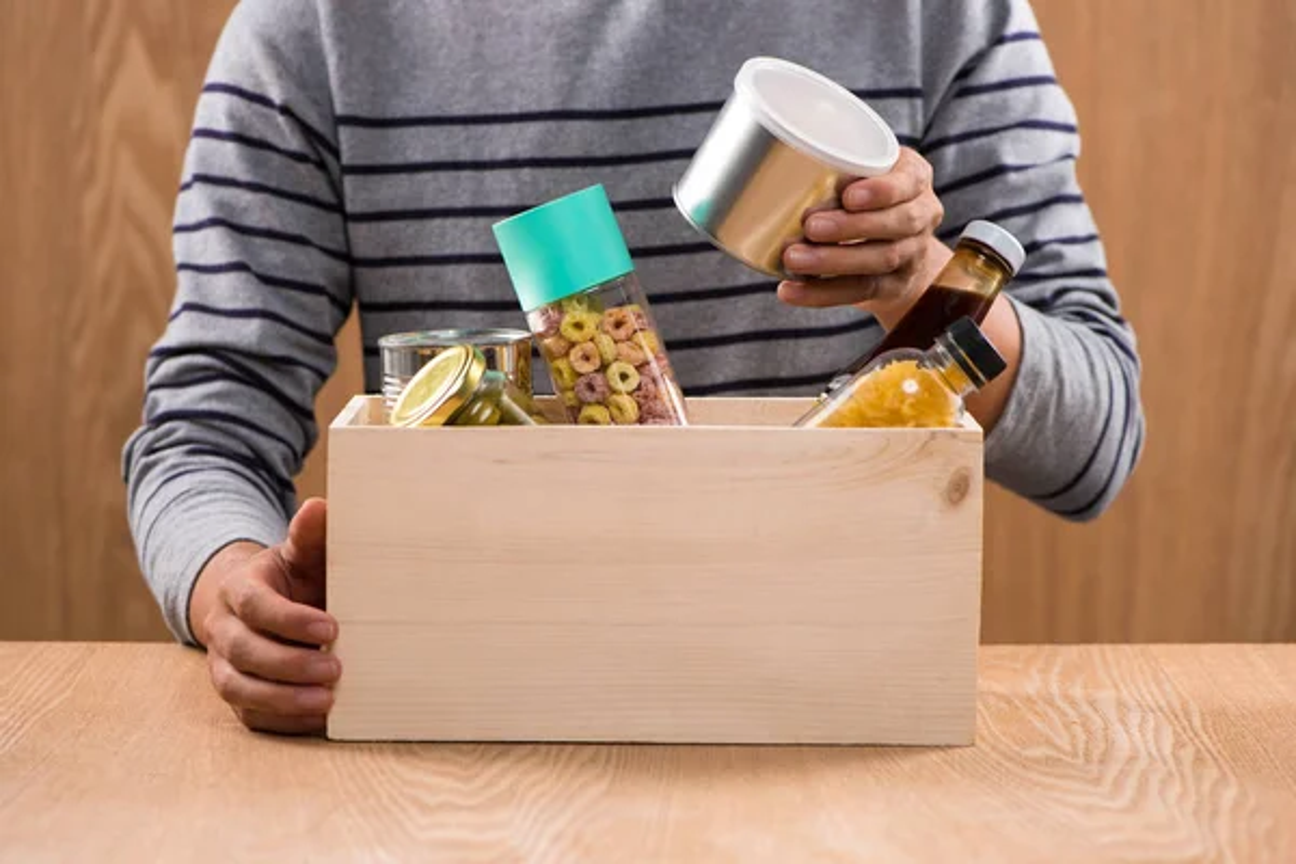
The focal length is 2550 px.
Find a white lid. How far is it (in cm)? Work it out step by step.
Pixel: (817, 117)
Edge pixels: (739, 70), (895, 163)
Size in pixels = sqrt((895 - 739)^2 + (163 - 70)^2) = 182 px
True size: about 9.5 cm
Distance = focal length * true size / size in pixels = 2550 * 9.5 / 182 = 133.1 cm
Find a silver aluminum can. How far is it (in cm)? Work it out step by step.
Pixel: (778, 160)
Edge pixels: (703, 234), (849, 91)
Size in pixels = sqrt((849 - 703)^2 + (234 - 91)^2) = 204 px
True size: about 10.5 cm
Distance = focal length * true size / size in pixels = 2550 * 10.5 / 204 = 131.2 cm
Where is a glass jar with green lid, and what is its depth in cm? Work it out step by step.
Pixel: (590, 312)
Edge pixels: (541, 206), (642, 424)
Size in pixels = sqrt((642 - 541)^2 + (424 - 206)^2) = 240 px
True size: about 12.4 cm
Distance = focal length * true size / size in pixels = 2550 * 12.4 / 240 = 131.8 cm
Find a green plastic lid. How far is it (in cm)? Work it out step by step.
Pixel: (562, 247)
Edge pixels: (508, 268), (618, 227)
Size in pixels = sqrt((618 - 508)^2 + (268 - 227)^2) = 117 px
True size: about 6.0 cm
Distance = focal length * true size / size in pixels = 2550 * 6.0 / 117 = 130.8 cm
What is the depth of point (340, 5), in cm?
175.2
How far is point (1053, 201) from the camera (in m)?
1.714
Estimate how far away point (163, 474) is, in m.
1.650
